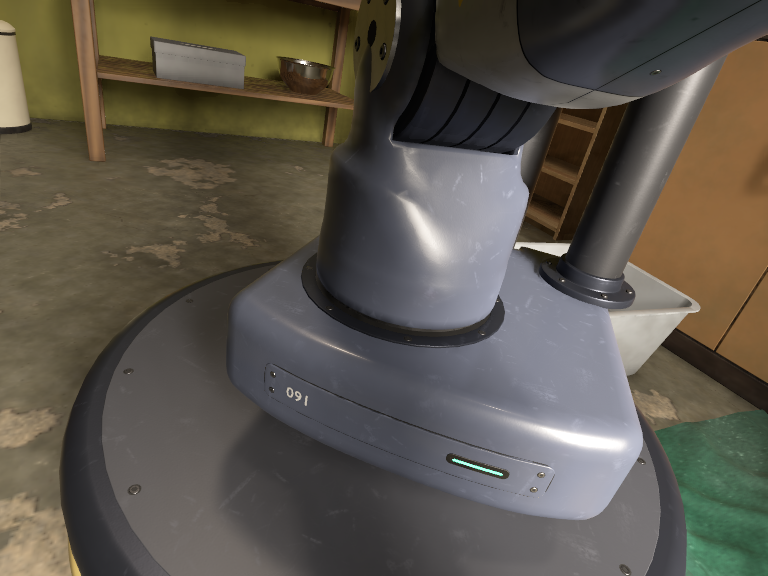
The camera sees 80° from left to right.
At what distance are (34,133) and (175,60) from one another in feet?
2.19

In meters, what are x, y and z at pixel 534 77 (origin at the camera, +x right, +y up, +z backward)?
(0.061, 0.086, -0.186)

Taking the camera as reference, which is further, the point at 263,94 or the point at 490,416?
the point at 263,94

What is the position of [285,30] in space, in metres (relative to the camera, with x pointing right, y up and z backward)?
(-0.485, 1.267, -2.240)

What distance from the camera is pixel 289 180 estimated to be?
186.4 centimetres

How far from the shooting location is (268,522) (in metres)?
0.31

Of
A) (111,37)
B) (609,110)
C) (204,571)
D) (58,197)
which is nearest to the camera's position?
(204,571)

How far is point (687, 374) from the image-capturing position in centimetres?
109.3

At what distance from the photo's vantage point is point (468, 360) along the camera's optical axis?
0.963 feet

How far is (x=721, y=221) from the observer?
1.05 metres

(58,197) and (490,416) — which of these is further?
(58,197)

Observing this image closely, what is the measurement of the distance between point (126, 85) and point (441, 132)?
90.82 inches

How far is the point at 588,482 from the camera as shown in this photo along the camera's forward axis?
0.880 feet

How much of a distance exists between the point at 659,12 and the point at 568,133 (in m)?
2.16

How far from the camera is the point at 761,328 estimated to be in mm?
1003

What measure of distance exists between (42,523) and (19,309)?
0.49 m

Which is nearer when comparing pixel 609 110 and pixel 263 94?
pixel 609 110

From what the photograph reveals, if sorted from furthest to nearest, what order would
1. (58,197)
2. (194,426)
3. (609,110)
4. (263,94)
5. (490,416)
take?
1. (263,94)
2. (609,110)
3. (58,197)
4. (194,426)
5. (490,416)

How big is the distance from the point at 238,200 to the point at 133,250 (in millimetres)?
495

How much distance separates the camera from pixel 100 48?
1.96m

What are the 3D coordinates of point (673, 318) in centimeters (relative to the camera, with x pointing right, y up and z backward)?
(59.7, -6.3, -93.9)

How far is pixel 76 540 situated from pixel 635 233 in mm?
476

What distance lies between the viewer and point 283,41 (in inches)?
88.97
